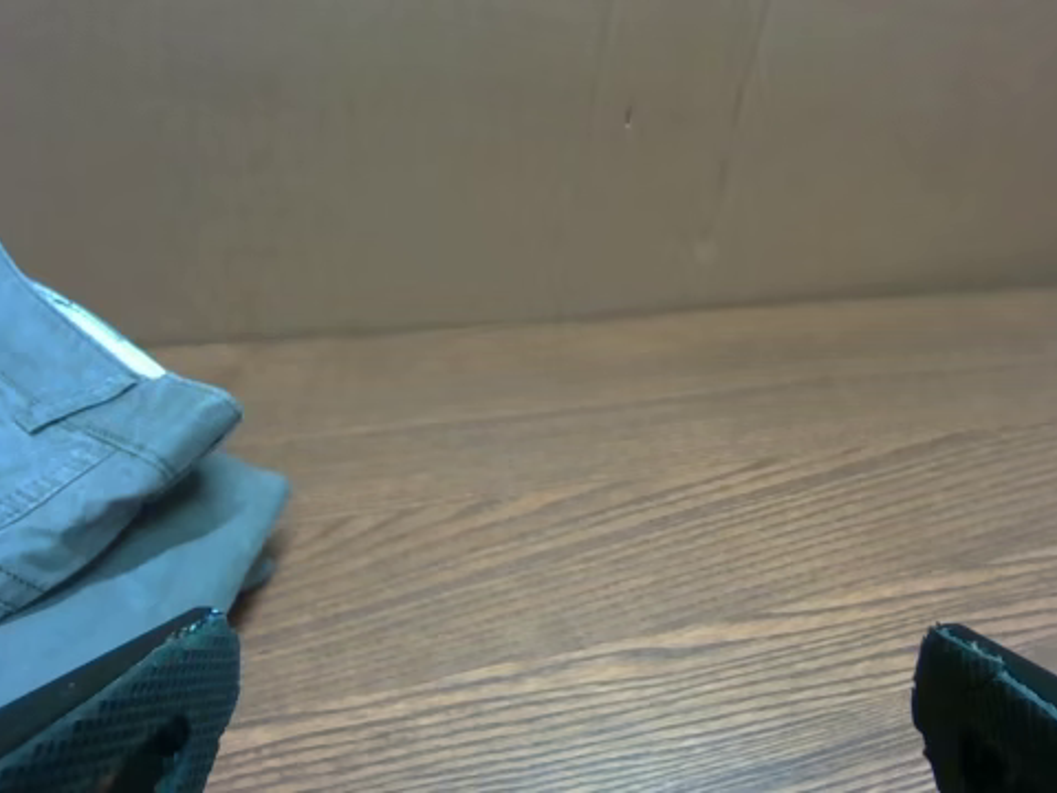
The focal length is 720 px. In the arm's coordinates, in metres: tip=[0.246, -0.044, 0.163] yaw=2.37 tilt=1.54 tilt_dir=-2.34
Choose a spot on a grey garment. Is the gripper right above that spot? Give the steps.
Grey garment: at (175, 565)
Where the gripper would land: below the image
Offset right in the image: about -0.155 m
Offset up in the image: about 0.152 m
Image right, in the arm's axes = (cos(yaw), sin(yaw)) = (cos(2.37), sin(2.37)) = (-0.717, 0.697)
Image up, in the arm's axes = (-sin(yaw), cos(yaw)) = (-0.697, -0.717)
Move = offset right * image right + offset up * image up = -0.155 * (-0.717, 0.697) + 0.152 * (-0.697, -0.717) = (0.005, -0.217) m
New position = tip + move = (0.246, -0.044) + (0.005, -0.217) = (0.251, -0.261) m
Distance to move = sqrt(0.005^2 + (-0.217)^2) = 0.217 m
Lined up (within 0.02 m)? 0.217 >= 0.02, so no
